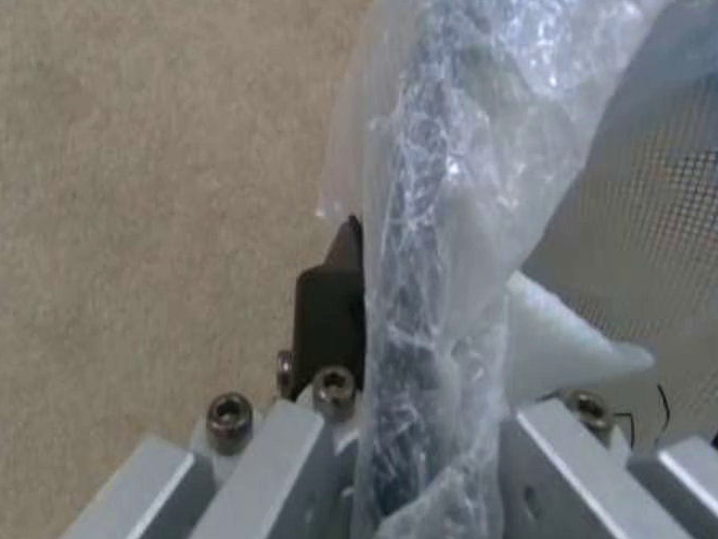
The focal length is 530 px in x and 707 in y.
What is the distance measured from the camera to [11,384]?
0.38 metres

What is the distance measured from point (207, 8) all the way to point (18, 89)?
19.5cm

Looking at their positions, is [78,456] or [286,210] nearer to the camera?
[78,456]

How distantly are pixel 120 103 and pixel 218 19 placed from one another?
0.13m

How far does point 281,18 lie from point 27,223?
0.30 metres

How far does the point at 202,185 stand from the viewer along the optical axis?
1.564ft

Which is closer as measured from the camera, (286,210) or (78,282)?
(78,282)

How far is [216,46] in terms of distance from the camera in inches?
20.88

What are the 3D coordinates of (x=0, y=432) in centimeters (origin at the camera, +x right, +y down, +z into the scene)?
(-26.5, 9.0, 36.7)

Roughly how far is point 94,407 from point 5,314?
0.298ft

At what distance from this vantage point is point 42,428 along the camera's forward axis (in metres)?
0.38

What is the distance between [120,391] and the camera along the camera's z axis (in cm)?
40.1

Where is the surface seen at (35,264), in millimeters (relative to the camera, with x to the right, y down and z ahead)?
(-265, -3, 410)

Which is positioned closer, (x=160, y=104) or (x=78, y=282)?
(x=78, y=282)

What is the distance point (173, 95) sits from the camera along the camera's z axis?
0.50 meters

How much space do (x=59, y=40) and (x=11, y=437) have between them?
28.7 cm

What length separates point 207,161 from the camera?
1.595 ft

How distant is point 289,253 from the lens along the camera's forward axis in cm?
47.8

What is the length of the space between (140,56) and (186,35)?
50 mm

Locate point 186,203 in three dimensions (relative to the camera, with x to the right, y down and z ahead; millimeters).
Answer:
(-157, -45, 467)

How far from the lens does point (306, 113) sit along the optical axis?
533 mm
